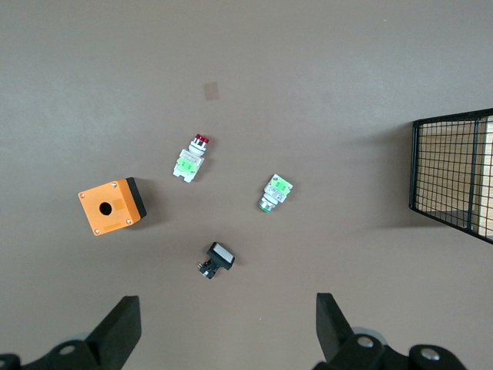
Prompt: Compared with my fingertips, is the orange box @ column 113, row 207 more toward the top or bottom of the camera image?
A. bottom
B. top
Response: B

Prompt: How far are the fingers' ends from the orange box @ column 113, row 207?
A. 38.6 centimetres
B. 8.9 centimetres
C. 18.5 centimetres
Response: A

